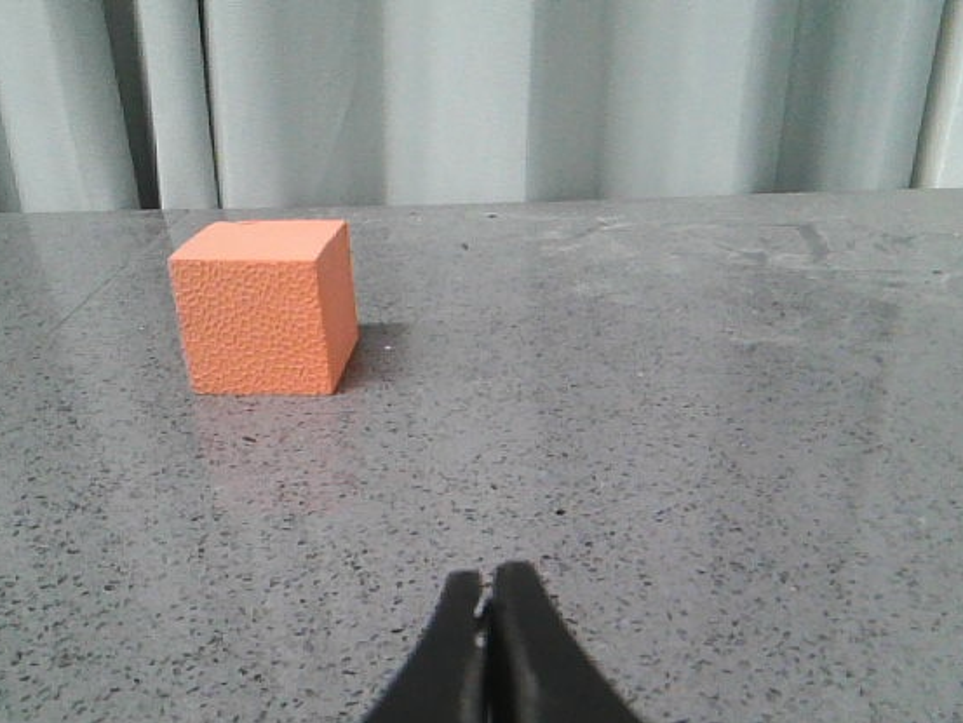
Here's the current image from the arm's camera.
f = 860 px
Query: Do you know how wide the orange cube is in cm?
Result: It measures about 8.0 cm.
